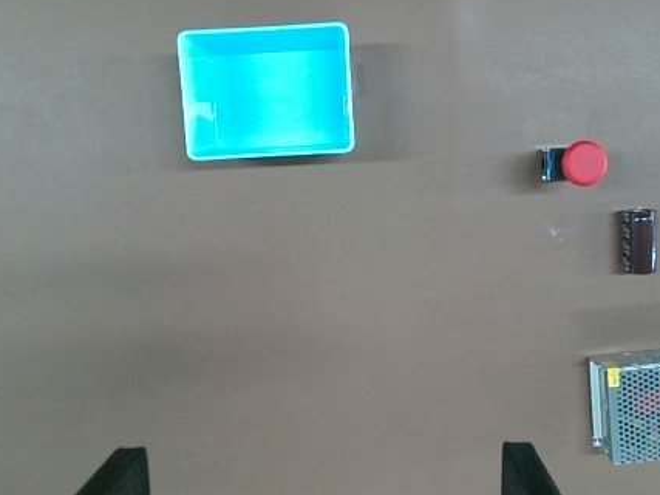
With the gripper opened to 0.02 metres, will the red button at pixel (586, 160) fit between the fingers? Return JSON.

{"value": false}

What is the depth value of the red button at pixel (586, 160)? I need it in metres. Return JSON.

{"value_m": 0.506}

